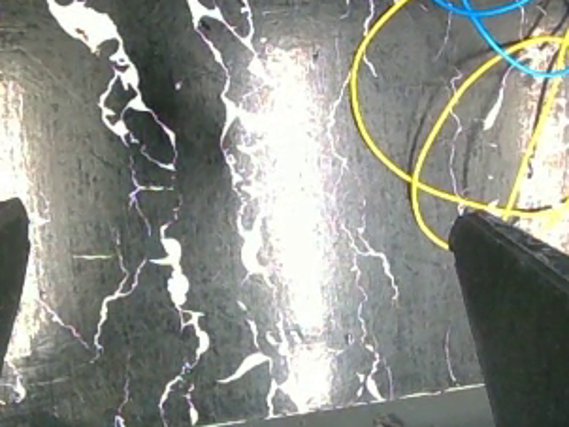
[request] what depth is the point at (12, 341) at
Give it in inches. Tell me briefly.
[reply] It's roughly 11.9 in from the lens.
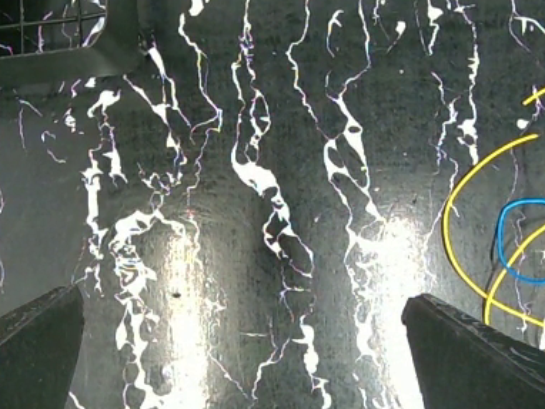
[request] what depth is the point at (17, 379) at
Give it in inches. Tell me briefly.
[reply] It's roughly 4.0 in from the lens.
